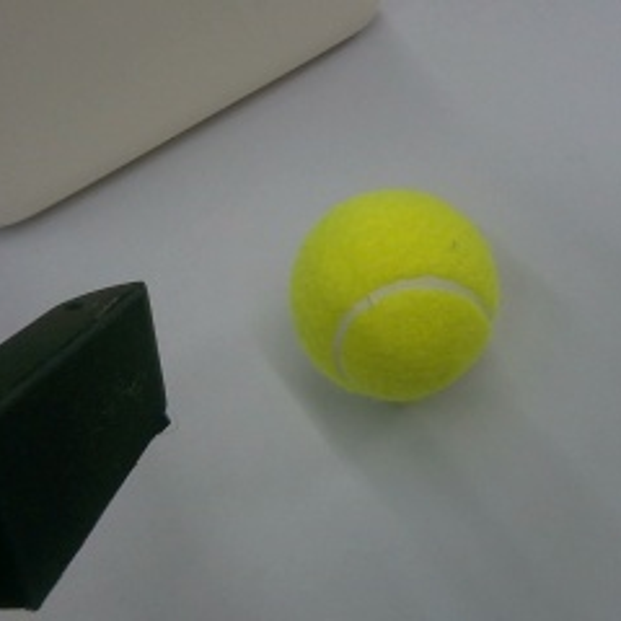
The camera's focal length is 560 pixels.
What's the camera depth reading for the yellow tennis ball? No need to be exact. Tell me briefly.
The camera is separated from the yellow tennis ball by 6 in.
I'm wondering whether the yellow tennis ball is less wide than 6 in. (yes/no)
Yes.
